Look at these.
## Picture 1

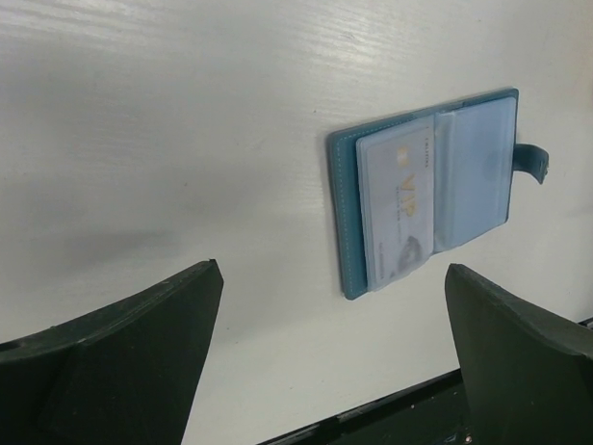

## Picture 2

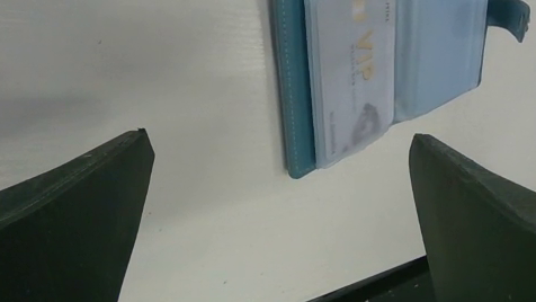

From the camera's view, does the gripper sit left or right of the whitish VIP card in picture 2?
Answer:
Left
